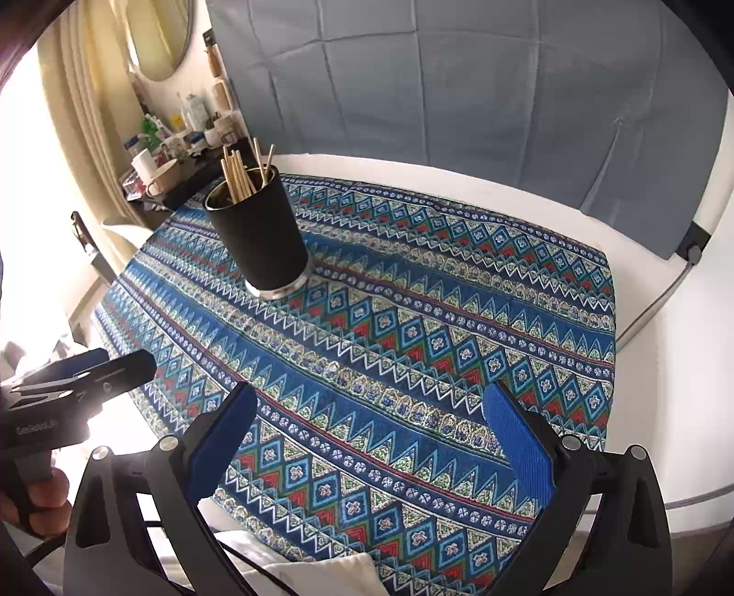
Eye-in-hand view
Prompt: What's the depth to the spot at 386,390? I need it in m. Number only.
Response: 0.306

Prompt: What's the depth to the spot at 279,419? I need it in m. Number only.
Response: 0.300

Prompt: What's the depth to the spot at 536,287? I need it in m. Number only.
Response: 0.357

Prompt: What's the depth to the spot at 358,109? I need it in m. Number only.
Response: 0.513

